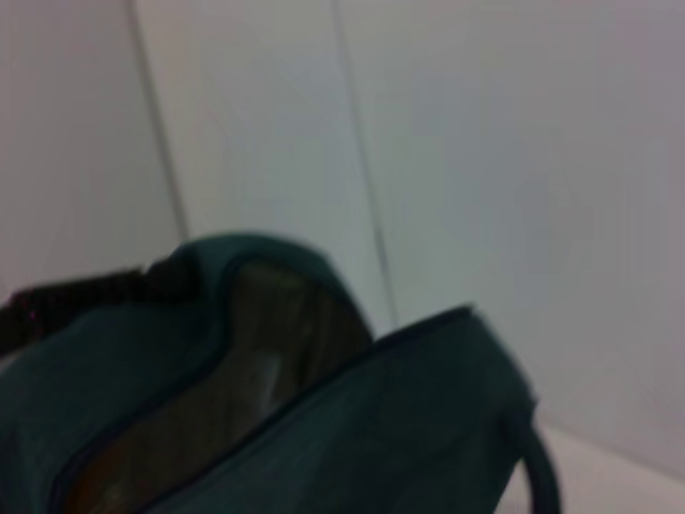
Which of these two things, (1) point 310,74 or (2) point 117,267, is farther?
(2) point 117,267

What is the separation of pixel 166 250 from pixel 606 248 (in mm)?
1075

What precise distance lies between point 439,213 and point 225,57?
1.401 ft

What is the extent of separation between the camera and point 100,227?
1.288 metres

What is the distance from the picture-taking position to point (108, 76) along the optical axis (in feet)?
4.035

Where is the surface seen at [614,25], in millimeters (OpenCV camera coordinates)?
(153, -136, 378)

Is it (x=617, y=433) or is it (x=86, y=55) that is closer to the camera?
(x=617, y=433)

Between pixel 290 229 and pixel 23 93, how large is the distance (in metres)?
0.673

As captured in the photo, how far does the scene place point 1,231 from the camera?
3.993 ft

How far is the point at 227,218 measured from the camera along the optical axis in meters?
1.040

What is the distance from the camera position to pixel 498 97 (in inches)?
18.24

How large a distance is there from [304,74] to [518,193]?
0.992 ft

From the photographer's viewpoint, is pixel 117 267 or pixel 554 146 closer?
pixel 554 146

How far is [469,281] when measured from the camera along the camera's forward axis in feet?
1.818

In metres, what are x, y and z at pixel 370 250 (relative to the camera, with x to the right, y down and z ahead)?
(0.022, -0.010, 0.675)

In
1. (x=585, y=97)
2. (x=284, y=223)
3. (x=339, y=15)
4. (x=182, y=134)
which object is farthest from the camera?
(x=182, y=134)

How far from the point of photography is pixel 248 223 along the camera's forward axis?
3.134 ft

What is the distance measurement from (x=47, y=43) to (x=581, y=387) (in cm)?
110.7

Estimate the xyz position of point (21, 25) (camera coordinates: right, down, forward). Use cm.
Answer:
(-57.8, -41.5, 115.3)

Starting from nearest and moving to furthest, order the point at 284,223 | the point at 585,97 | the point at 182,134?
the point at 585,97, the point at 284,223, the point at 182,134

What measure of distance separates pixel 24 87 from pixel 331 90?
792 mm

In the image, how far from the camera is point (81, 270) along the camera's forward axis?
1.293 metres

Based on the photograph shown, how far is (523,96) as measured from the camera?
0.444 metres
